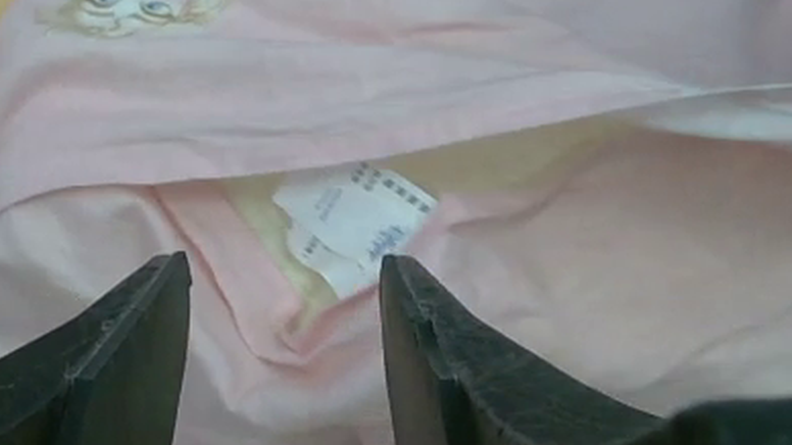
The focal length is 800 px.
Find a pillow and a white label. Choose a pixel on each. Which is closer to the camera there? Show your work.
Pillow: at (758, 115), depth ≈ 21.8 cm
White label: at (360, 215), depth ≈ 27.8 cm
Depths: 21.8 < 27.8
Closer: pillow
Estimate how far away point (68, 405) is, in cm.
8.1
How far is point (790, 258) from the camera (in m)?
0.300
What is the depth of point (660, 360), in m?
0.283
